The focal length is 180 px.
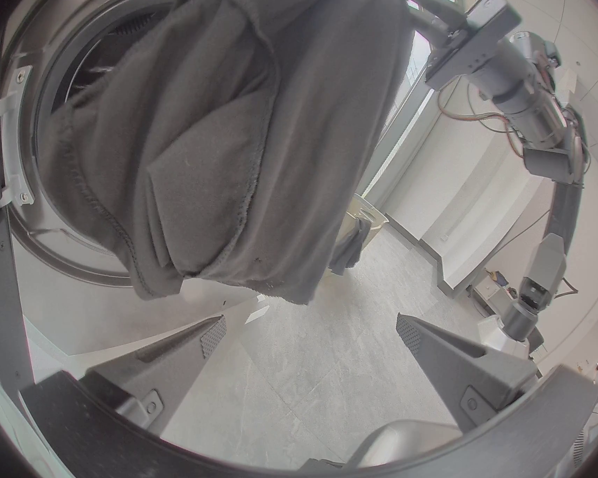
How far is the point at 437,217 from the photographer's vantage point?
6.189ft

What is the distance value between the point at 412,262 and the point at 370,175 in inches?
40.11

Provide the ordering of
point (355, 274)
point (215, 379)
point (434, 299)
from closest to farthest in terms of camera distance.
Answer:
1. point (215, 379)
2. point (355, 274)
3. point (434, 299)

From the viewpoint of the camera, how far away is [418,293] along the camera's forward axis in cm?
119.2

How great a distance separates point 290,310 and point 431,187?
7.146 feet

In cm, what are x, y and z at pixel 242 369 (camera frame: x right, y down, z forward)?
(-15.2, 34.6, 41.4)

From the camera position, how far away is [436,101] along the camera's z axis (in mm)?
1323

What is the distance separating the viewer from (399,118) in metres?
1.453

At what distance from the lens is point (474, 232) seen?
4.869 ft

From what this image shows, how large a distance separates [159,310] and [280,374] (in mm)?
357

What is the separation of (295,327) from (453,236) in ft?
8.180

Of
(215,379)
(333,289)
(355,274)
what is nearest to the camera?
(215,379)

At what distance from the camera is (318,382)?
0.466 metres

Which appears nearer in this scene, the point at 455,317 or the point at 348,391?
the point at 348,391

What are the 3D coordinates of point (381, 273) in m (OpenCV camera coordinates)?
(0.559, 0.243, 1.158)

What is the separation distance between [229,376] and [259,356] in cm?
10.3

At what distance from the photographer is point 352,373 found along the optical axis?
531mm

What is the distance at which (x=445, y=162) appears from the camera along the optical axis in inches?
63.94

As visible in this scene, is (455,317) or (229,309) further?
(455,317)

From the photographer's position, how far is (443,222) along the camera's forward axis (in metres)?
1.992

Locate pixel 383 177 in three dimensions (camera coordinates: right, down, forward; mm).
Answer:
(945, -680, 1829)

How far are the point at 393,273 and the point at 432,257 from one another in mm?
1543

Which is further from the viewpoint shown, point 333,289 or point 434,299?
point 434,299
